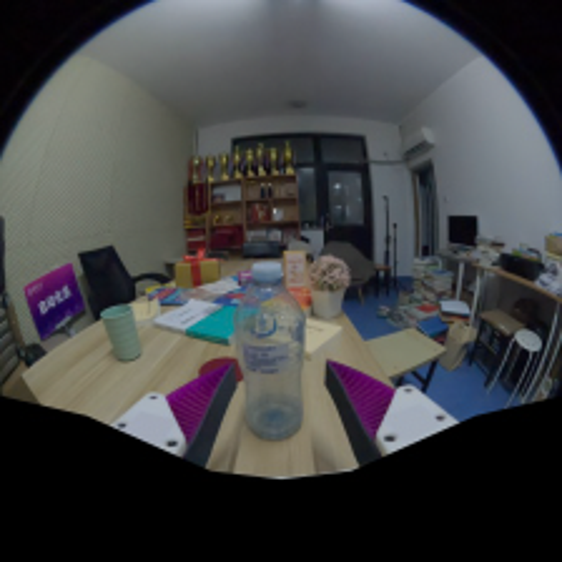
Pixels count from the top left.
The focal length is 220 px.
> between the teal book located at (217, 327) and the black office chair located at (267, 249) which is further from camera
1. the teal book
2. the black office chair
2
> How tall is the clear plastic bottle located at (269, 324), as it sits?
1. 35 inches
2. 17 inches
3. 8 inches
3
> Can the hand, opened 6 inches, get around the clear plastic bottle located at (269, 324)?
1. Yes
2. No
1
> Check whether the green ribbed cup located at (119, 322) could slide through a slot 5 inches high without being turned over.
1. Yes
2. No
1
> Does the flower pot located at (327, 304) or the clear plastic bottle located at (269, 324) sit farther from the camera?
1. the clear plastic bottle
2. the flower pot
2
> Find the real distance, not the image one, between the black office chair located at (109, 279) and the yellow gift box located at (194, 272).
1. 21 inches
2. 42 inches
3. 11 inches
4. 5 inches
2
